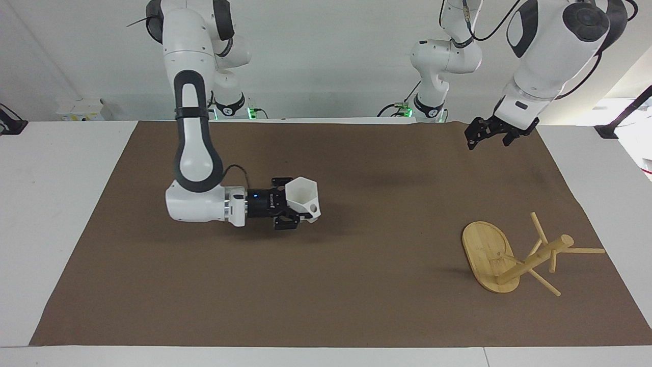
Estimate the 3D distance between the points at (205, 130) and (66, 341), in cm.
64.4
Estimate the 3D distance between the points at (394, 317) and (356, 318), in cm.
9.8
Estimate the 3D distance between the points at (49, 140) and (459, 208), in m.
1.487
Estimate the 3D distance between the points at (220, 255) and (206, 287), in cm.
9.8
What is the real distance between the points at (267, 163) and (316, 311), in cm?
53.8
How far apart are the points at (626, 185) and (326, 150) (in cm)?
107.4
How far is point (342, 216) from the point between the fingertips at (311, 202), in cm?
19.1
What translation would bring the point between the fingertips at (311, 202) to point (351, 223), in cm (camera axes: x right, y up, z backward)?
11.9, -7.3, -14.9
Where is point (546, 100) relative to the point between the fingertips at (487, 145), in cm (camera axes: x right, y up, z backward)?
0.4, 5.8, 20.2
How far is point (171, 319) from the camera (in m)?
0.812
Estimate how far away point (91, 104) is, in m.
1.854
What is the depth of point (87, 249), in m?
0.920
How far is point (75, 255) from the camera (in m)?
0.907
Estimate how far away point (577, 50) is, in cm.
48.3
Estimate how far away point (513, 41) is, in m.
0.580
